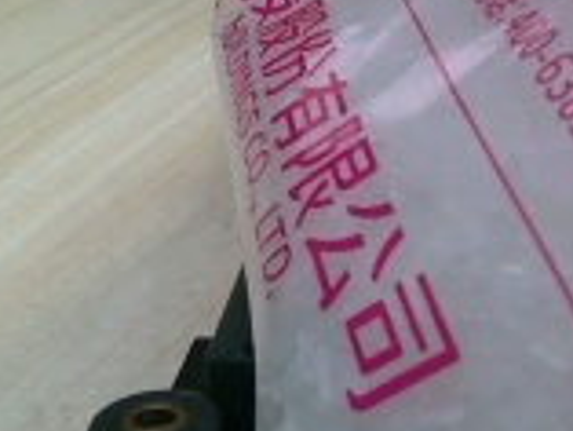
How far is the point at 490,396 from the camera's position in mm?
66

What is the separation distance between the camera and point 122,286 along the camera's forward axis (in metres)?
0.161

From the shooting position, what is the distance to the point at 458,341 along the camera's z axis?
0.232 ft

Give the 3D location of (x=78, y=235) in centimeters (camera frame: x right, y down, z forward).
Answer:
(-4.2, 0.5, 16.9)

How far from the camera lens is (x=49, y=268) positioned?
0.162 m

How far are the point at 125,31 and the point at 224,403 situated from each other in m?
0.147

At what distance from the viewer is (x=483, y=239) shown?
7.5 centimetres

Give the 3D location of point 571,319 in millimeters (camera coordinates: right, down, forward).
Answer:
(24, 9, 65)

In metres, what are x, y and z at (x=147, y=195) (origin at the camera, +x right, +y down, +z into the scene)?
(-0.029, -0.004, 0.178)

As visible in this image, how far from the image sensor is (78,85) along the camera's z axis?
19.9 cm

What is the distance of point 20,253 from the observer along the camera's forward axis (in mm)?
164

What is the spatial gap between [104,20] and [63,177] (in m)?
0.057

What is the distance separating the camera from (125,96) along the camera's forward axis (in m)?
0.199

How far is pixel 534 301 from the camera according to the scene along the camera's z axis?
68mm
